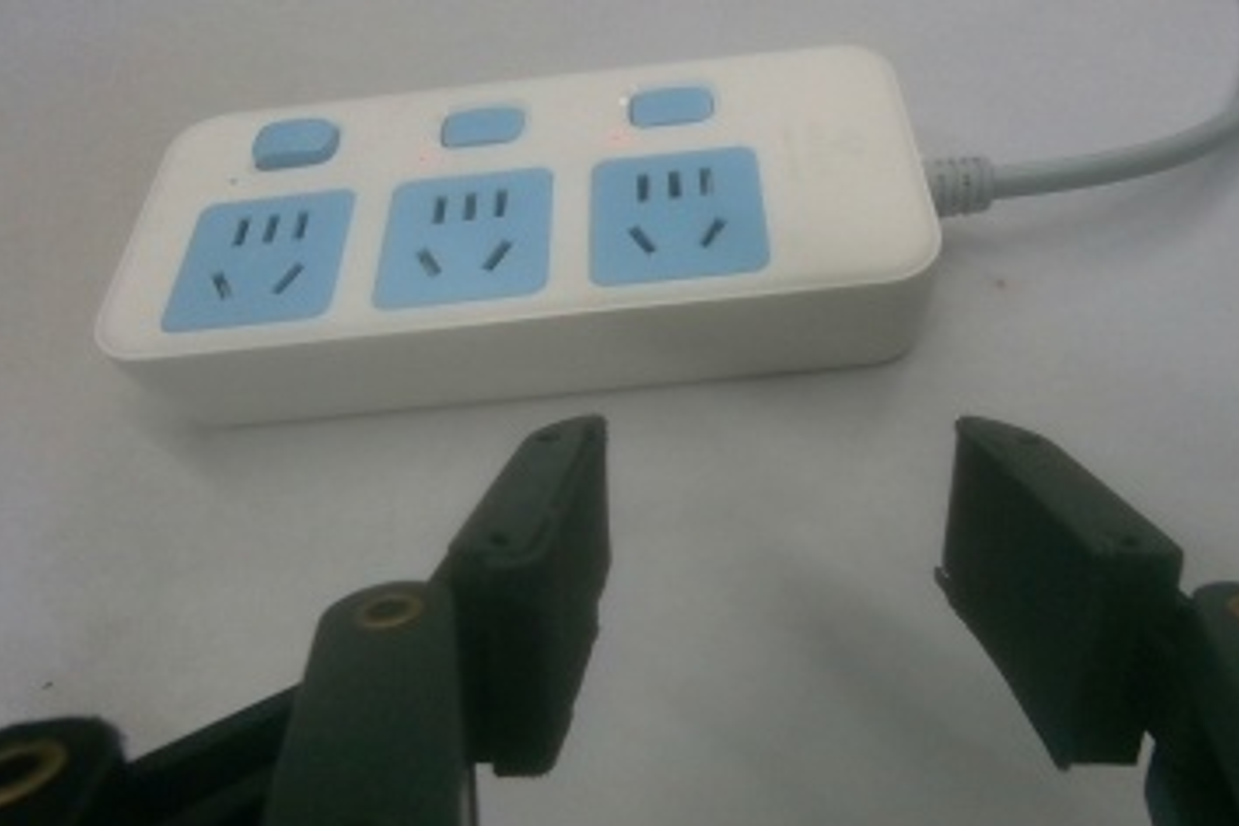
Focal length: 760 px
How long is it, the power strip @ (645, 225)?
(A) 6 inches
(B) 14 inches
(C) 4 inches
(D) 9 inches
(A)
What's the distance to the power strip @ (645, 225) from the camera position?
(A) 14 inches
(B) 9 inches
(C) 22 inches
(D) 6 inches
(D)
